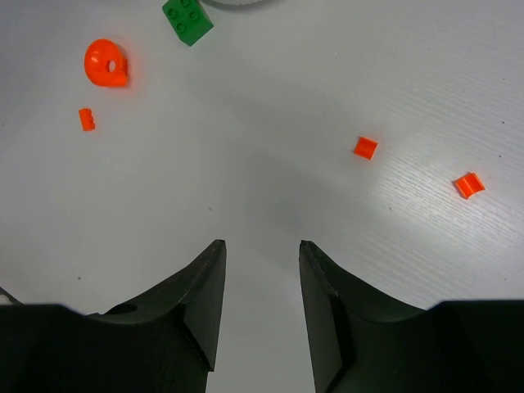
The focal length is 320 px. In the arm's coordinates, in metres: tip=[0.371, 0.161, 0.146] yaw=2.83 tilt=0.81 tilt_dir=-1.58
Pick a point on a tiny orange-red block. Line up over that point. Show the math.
Tiny orange-red block: at (468, 184)
Spot straight below the gripper: (315, 208)
Gap right in the image ≈ 0.125 m
Gap up in the image ≈ 0.023 m
Image right, in the arm's axes = (cos(yaw), sin(yaw)) = (cos(2.83), sin(2.83)) = (-0.952, 0.307)
Image up, in the arm's axes = (-sin(yaw), cos(yaw)) = (-0.307, -0.952)
Move = gap right * image right + gap up * image up = 0.125 * (-0.952, 0.307) + 0.023 * (-0.307, -0.952) = (-0.126, 0.016) m
Target = tip + move = (0.371, 0.161) + (-0.126, 0.016) = (0.245, 0.177) m
Length of the move = sqrt((-0.126)^2 + 0.016^2) = 0.127 m
Lined up before moving (within 0.02 m)? 0.127 >= 0.02, so no
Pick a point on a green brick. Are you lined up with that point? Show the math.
Green brick: at (190, 20)
Spot straight below the gripper: (315, 208)
Gap right in the image ≈ -0.115 m
Gap up in the image ≈ 0.174 m
Image right, in the arm's axes = (cos(yaw), sin(yaw)) = (cos(2.83), sin(2.83)) = (-0.952, 0.307)
Image up, in the arm's axes = (-sin(yaw), cos(yaw)) = (-0.307, -0.952)
Move = gap right * image right + gap up * image up = -0.115 * (-0.952, 0.307) + 0.174 * (-0.307, -0.952) = (0.056, -0.201) m
Target = tip + move = (0.371, 0.161) + (0.056, -0.201) = (0.427, -0.040) m
Length of the move = sqrt(0.056^2 + (-0.201)^2) = 0.209 m
Lined up (within 0.02 m)? 0.209 >= 0.02, so no
